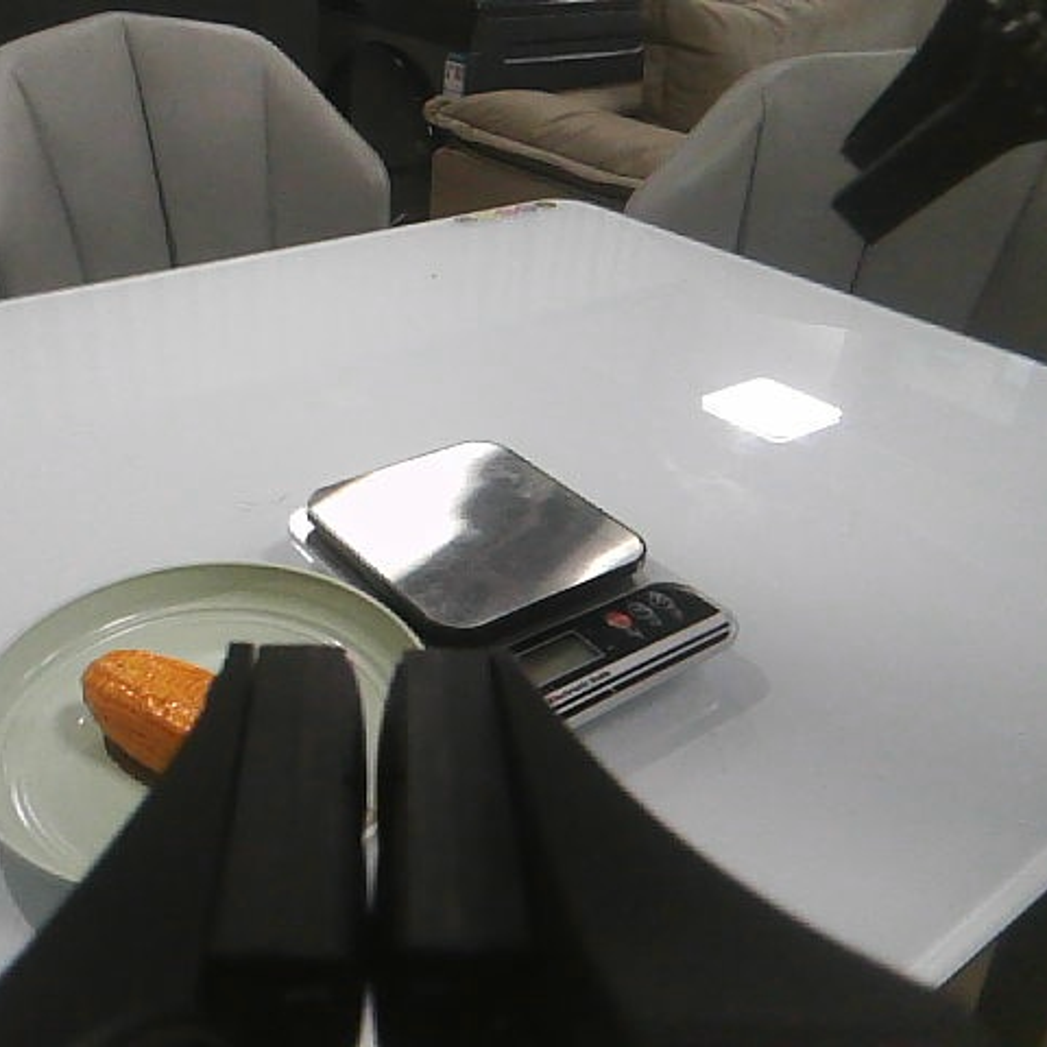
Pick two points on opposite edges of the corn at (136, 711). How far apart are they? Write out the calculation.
Physical size ≈ 4.8 cm
Opposite edges: (120, 763), (156, 653)
Size in pixels = sqrt((156 - 120)^2 + (763 - 653)^2) = 116 px
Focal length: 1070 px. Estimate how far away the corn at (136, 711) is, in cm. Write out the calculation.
Depth = focal length * physical size / size in pixels = 1070 * 4.8 / 116 = 44.3 cm
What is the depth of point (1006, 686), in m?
0.517
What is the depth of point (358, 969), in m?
0.071
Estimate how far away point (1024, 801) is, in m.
0.454
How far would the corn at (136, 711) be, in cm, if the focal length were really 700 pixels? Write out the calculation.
Depth = focal length * physical size / size in pixels = 700 * 4.8 / 116 = 29.0 cm
